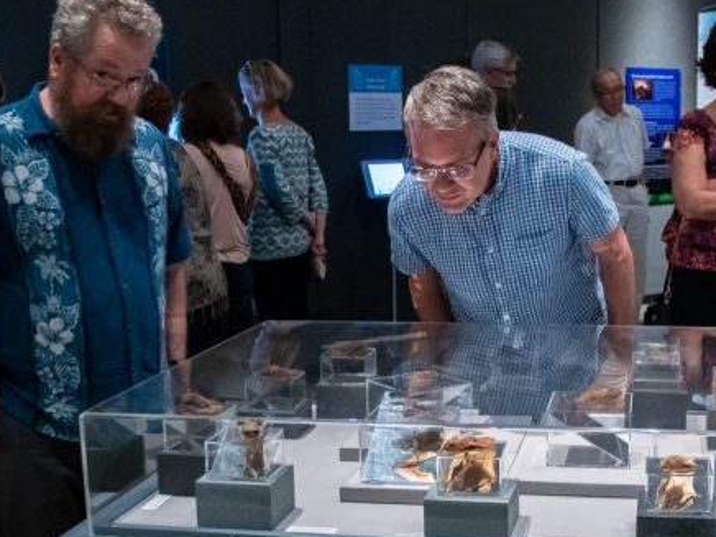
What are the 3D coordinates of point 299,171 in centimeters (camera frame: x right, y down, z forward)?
(-25, -41, 558)

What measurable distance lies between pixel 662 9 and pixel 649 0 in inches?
6.2

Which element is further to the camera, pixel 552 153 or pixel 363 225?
pixel 363 225

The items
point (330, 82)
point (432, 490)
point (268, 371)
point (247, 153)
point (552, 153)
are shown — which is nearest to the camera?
point (432, 490)

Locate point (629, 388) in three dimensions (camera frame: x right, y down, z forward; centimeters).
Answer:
(44, 19, 204)

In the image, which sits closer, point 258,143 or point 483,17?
point 258,143

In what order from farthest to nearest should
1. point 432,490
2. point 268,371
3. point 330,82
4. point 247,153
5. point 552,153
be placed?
point 330,82, point 247,153, point 552,153, point 268,371, point 432,490

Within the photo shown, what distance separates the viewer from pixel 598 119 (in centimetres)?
788

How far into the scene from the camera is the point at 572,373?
2167 mm

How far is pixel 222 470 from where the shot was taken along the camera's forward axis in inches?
79.8

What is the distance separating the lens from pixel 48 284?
2.52 m

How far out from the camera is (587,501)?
1998 millimetres

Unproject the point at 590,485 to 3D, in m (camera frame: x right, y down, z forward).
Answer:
(0.37, 0.34, 1.99)

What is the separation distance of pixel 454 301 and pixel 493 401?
37.7 inches

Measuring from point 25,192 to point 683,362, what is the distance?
127 centimetres

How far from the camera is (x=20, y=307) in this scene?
2.54 metres

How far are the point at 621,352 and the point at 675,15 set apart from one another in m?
7.25

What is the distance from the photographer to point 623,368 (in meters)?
2.18

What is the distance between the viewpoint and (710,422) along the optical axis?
6.06ft

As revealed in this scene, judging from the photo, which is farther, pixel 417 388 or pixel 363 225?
pixel 363 225

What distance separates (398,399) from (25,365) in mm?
867

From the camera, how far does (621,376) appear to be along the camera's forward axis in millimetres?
2118

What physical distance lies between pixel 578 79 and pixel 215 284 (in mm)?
4617
